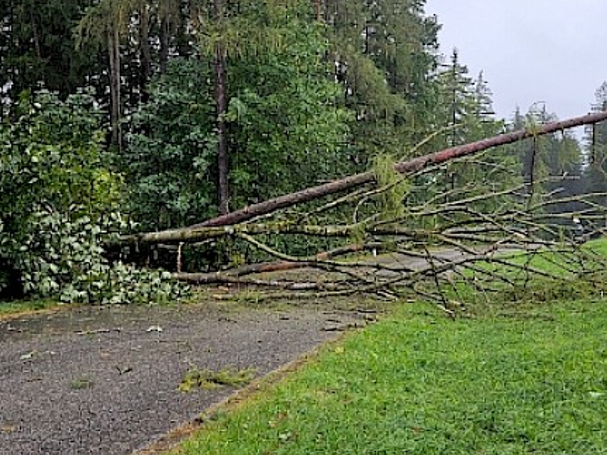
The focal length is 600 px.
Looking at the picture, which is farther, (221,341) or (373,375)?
(221,341)

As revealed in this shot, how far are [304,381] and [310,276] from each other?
5.60m

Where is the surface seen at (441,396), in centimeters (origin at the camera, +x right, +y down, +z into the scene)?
(79, 97, 340)

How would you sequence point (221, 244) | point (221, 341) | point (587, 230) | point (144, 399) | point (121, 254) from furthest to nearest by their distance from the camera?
point (221, 244), point (121, 254), point (587, 230), point (221, 341), point (144, 399)

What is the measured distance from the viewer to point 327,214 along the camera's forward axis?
9.37 m

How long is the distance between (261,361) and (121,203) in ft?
20.2

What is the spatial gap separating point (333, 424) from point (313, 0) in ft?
51.9

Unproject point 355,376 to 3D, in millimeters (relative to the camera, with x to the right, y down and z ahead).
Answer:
(345, 966, 3913)

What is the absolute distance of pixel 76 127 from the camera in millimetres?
12175

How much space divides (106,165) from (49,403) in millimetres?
7846

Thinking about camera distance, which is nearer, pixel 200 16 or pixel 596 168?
pixel 596 168

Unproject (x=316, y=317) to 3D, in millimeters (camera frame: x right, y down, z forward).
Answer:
(149, 968, 6532)

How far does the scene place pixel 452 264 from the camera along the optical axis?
22.3ft

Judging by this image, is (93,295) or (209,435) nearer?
(209,435)

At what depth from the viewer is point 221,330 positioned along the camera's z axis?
5.73 meters

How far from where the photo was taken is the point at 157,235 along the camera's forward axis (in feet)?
29.0

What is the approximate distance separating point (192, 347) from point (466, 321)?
105 inches

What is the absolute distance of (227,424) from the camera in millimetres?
3146

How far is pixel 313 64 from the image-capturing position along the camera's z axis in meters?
13.3

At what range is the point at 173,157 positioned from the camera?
12656 mm

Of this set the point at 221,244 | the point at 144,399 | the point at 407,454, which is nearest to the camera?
the point at 407,454

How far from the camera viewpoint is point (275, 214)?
9.53m

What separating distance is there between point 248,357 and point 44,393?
4.62 feet
